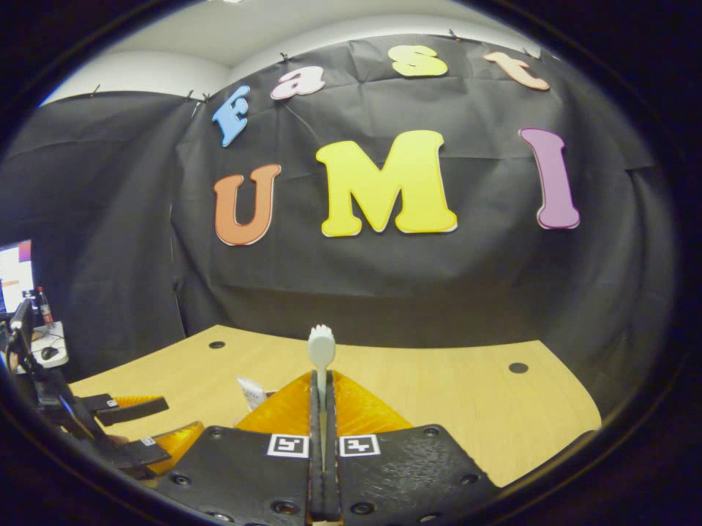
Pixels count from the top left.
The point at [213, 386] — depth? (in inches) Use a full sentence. Along the camera's viewing axis, the point at [213, 386] is 15.7 in out.
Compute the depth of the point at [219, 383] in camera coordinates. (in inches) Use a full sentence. From where the picture was taken, the point at [219, 383] is about 16.3 in away.
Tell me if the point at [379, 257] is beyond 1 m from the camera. no
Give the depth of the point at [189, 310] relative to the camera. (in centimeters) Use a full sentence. The camera is separated from the point at [189, 310] by 86.3 cm.
